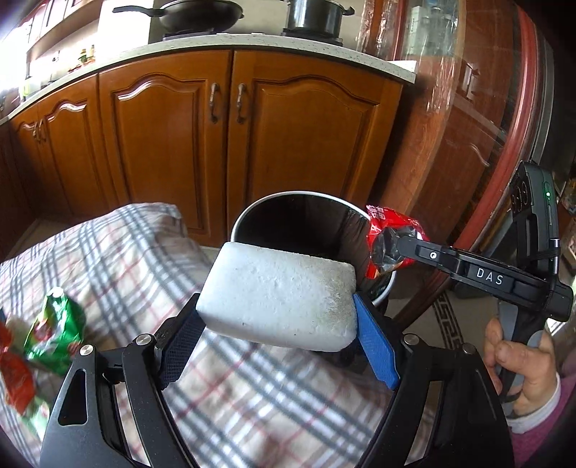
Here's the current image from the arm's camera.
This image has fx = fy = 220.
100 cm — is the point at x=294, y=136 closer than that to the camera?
yes

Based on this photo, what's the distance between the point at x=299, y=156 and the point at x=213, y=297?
55.4 cm

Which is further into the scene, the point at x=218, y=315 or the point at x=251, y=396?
the point at x=251, y=396

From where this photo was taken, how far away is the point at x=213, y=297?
9.7 cm

